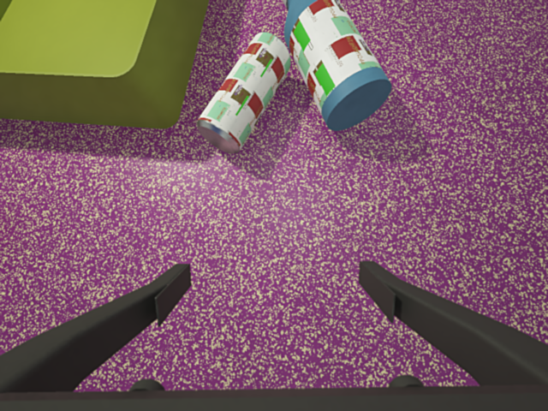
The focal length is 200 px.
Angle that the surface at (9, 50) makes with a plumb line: 90°
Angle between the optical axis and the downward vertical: 14°
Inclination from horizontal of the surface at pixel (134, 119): 90°
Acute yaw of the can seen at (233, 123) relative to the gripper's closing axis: 61°
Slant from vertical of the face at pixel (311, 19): 61°
